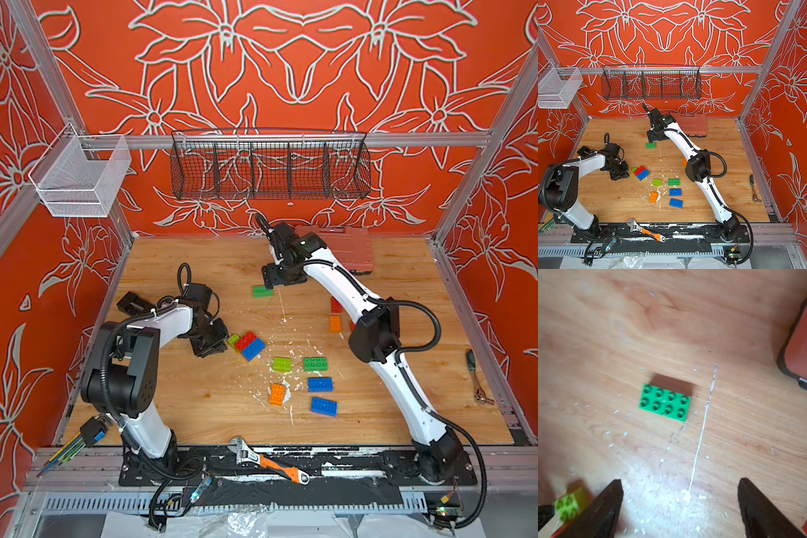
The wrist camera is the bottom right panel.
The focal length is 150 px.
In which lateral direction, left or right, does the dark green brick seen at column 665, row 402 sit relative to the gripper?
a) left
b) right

a

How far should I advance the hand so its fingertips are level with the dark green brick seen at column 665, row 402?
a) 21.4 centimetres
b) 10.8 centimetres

b

